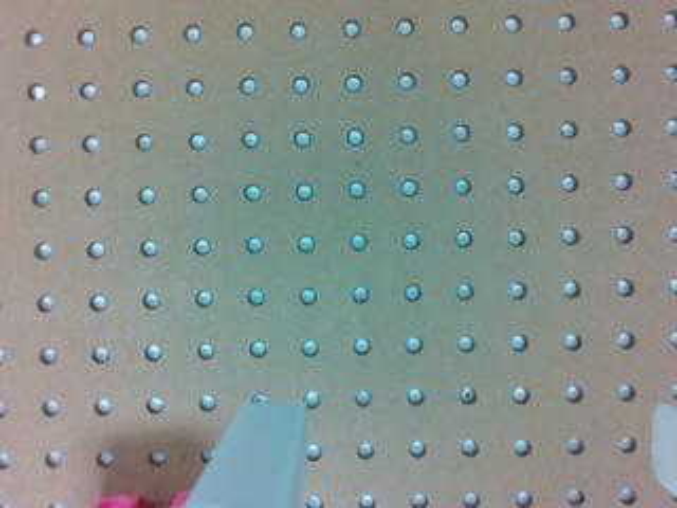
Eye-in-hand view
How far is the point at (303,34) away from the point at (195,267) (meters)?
0.123 meters.
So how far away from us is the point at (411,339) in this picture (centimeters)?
31.4 centimeters.
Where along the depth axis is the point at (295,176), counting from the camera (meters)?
0.312 meters.
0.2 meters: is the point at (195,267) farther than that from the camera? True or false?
True.
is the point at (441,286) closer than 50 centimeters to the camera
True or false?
True.
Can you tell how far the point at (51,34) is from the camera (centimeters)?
31.0 centimeters.
